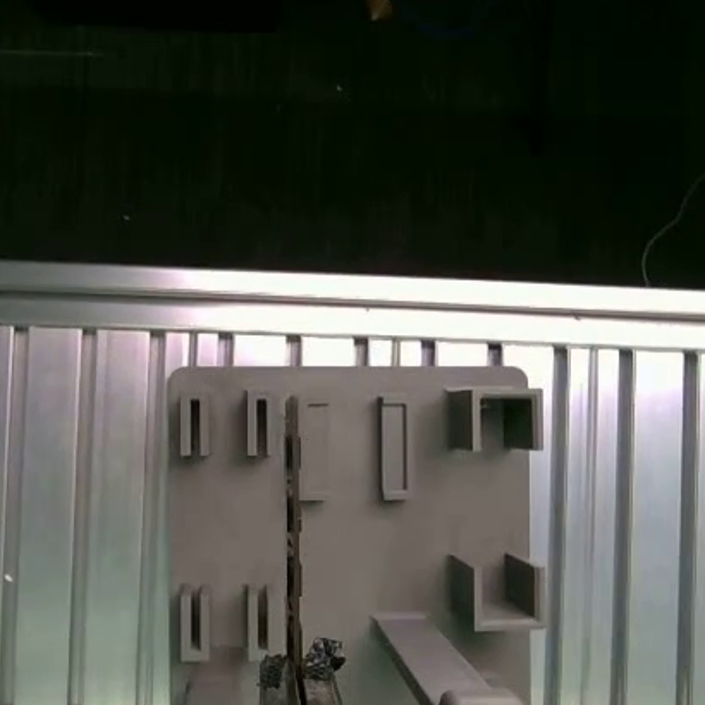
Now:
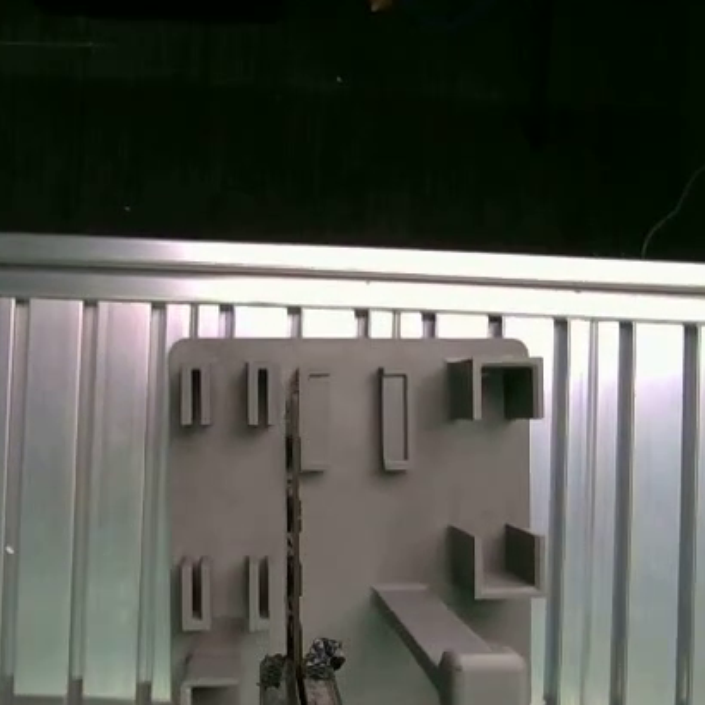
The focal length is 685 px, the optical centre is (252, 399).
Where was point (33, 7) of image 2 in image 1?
[33, 17]
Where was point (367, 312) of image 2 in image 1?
[366, 340]
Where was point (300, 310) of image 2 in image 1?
[299, 338]
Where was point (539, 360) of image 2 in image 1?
[538, 391]
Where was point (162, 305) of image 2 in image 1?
[161, 333]
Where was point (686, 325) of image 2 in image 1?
[686, 353]
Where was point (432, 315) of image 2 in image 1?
[431, 343]
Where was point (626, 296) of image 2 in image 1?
[626, 323]
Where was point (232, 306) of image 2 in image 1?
[232, 335]
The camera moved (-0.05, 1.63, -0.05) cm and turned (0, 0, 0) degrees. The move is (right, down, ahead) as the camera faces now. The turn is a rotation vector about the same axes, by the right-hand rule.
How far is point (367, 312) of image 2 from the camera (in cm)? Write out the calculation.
Same point in image 1: (366, 340)
Lens distortion: small
Corrected for the turn = (366, 340) rotated by (0, 0, 0) degrees = (366, 340)
Shift in y = 340 - 312 = 28 px
Pixels from centre = 340 - 399 = -59 px
Depth = (focal length * move down - pixels from centre * move ahead) / shift = (685 * 1.63 - (-59) * (-0.05)) / 28 = (1116.55 - 2.95) / 28 = 1113.6 / 28 = 39.8 cm
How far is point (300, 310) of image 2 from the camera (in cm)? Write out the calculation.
Same point in image 1: (299, 338)
Lens distortion: small
Corrected for the turn = (299, 338) rotated by (0, 0, 0) degrees = (299, 338)
Shift in y = 338 - 310 = 28 px
Pixels from centre = 338 - 399 = -61 px
Depth = (focal length * move down - pixels from centre * move ahead) / shift = (685 * 1.63 - (-61) * (-0.05)) / 28 = (1116.55 - 3.05) / 28 = 1113.5 / 28 = 39.8 cm
